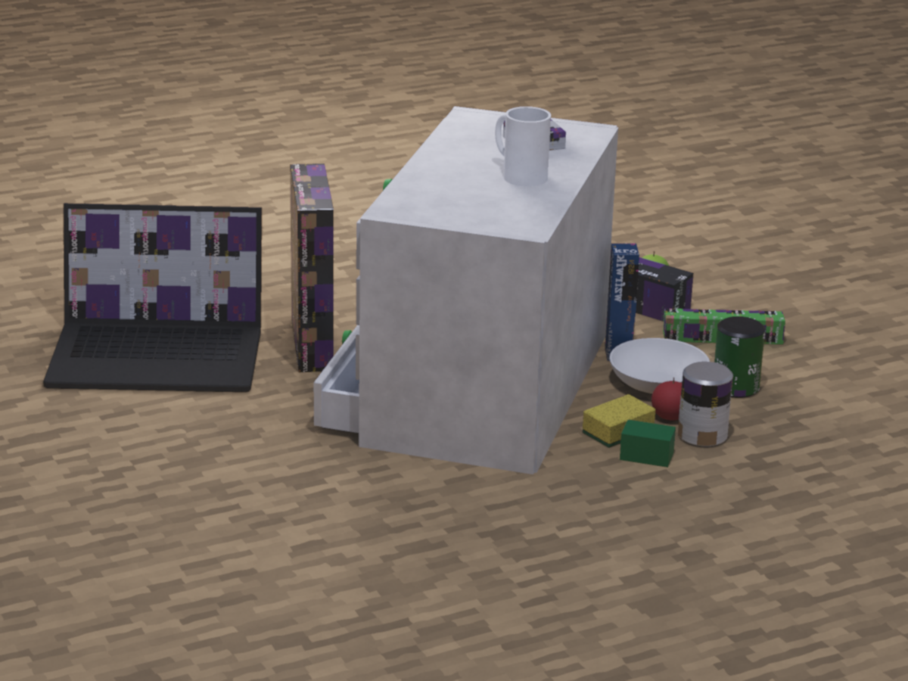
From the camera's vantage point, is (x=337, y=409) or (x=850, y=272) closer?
(x=337, y=409)

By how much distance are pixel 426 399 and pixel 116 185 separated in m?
1.20

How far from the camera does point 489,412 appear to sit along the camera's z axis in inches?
121.60

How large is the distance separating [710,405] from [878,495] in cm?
27.7

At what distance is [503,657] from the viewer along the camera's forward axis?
2692 mm

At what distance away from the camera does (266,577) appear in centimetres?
284.5

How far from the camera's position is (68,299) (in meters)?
3.50

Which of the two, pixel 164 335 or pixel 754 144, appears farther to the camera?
pixel 754 144

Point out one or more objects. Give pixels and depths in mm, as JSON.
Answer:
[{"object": "can", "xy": [741, 352], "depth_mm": 3308}, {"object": "block", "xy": [647, 443], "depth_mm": 3133}]

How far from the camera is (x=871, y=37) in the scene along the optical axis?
5.02 m

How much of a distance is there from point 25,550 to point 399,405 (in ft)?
1.91

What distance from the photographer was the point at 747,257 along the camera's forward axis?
384.1 centimetres

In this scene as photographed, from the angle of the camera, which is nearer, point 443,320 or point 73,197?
point 443,320

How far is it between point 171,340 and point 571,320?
0.67 meters

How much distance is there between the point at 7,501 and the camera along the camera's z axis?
3007 millimetres

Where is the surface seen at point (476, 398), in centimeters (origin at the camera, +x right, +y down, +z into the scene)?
(3.2, 8.3, 308.5)

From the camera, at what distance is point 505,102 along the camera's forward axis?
179.21 inches

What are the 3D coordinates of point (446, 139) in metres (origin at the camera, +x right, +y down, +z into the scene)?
(-0.011, -0.309, 3.307)
